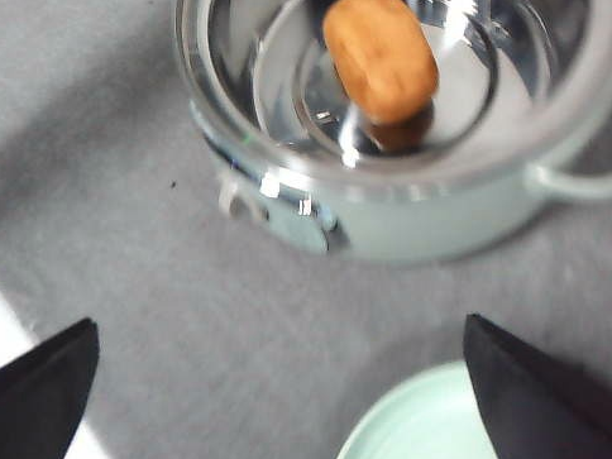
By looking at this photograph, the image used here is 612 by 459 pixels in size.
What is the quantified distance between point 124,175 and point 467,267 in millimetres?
265

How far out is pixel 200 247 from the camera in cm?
41.6

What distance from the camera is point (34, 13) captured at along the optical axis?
0.514 m

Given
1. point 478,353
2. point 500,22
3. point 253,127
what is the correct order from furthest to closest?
point 500,22 → point 253,127 → point 478,353

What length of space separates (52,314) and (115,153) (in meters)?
0.132

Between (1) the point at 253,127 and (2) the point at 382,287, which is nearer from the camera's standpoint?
(1) the point at 253,127

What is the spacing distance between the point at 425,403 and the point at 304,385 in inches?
3.03

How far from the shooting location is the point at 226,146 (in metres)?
0.296

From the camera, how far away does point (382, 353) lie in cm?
37.3

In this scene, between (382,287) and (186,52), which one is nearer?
(186,52)

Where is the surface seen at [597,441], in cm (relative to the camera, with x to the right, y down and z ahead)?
(3.8, 2.8, 7.9)

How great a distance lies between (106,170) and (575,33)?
0.339 m

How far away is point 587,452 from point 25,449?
0.082 meters

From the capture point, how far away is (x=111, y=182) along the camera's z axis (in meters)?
0.445

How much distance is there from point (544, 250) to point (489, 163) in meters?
0.143

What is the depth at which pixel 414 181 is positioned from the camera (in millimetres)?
261

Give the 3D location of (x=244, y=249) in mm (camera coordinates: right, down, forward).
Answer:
(-44, 15, 410)

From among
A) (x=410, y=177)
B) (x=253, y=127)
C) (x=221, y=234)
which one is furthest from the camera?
(x=221, y=234)

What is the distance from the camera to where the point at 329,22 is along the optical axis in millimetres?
350

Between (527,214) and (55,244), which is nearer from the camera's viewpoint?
(527,214)

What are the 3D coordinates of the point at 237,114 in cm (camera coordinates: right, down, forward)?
(-3.7, -6.2, 30.2)

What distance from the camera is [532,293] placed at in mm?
368

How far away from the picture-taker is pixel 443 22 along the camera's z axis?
0.398 m
